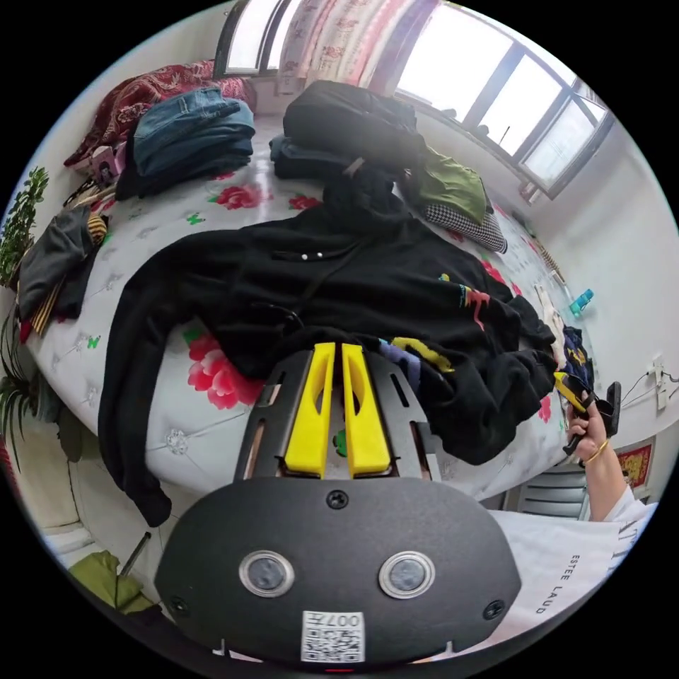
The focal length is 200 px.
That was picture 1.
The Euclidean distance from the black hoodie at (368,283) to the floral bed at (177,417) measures 0.337 m.
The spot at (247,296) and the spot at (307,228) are 0.192 m apart.
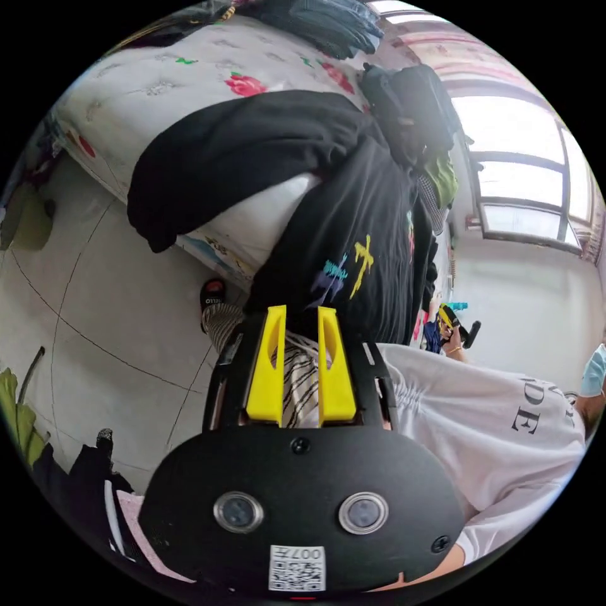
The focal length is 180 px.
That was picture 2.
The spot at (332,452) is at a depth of 0.044 m.
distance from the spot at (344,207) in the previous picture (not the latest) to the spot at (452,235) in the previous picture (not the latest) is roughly 0.412 m
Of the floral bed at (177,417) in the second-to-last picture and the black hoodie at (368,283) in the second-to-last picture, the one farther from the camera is the black hoodie.
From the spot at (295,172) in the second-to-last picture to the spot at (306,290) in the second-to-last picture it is 0.436 m.
